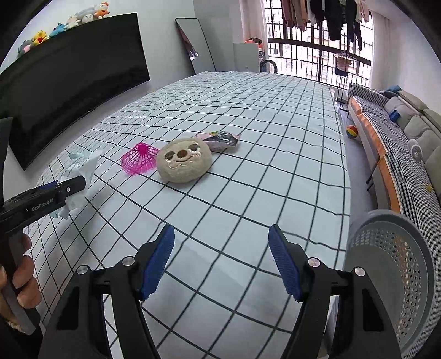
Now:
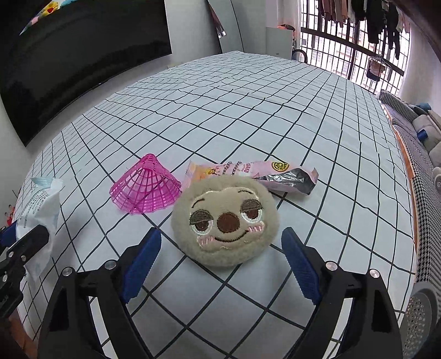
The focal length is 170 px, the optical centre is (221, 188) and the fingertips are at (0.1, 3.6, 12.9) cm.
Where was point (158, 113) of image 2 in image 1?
[145, 126]
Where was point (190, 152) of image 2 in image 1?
[167, 142]
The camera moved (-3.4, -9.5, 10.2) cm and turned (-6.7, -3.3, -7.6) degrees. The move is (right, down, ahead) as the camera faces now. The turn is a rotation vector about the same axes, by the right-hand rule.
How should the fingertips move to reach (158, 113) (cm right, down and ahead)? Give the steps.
In image 1: (145, 126)
Lens distortion: too large to triangulate
Estimated depth ≈ 28.0 cm
Right of the camera ≈ -11.7 cm
Down from the camera ≈ -13.8 cm
Offset = (right, down, depth) - fingertips = (-11.7, -13.8, 28.0) - (0.1, 3.6, 12.9) = (-11.8, -17.4, 15.1) cm
Between the fingers? no
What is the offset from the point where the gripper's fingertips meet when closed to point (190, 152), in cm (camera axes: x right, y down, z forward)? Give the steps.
In image 1: (167, 142)
Lens distortion: too large to triangulate
Estimated depth ≈ 20.4 cm
Right of the camera ≈ -3.9 cm
Down from the camera ≈ -4.4 cm
Offset = (right, down, depth) - fingertips = (-3.9, -4.4, 20.4) - (0.1, 3.6, 12.9) = (-4.0, -8.0, 7.5) cm
Between the fingers? no
